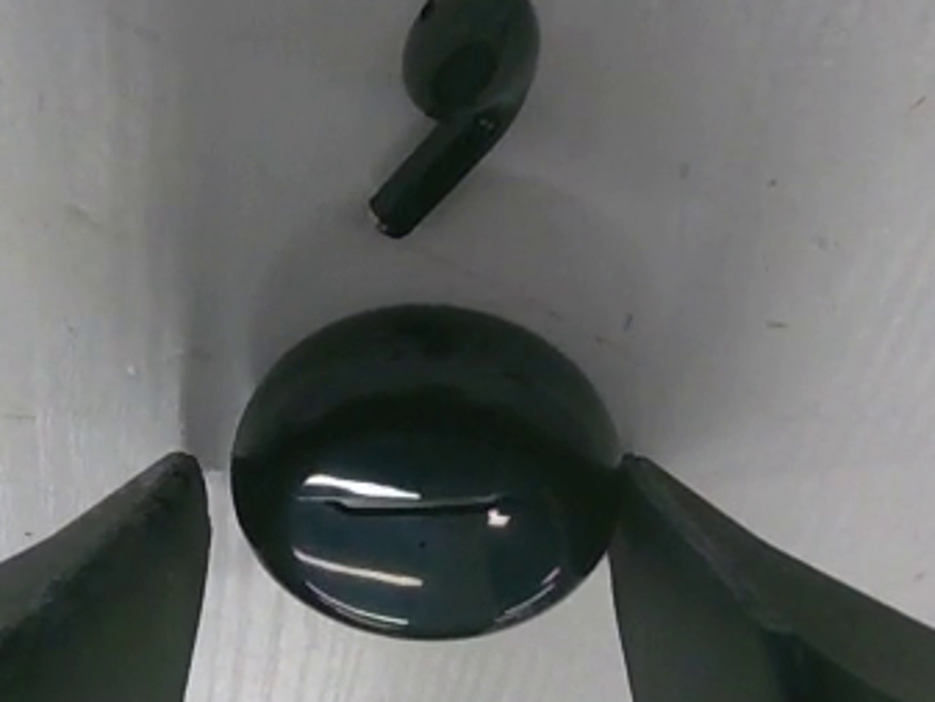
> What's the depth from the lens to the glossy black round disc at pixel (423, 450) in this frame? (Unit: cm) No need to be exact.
13 centimeters, roughly.
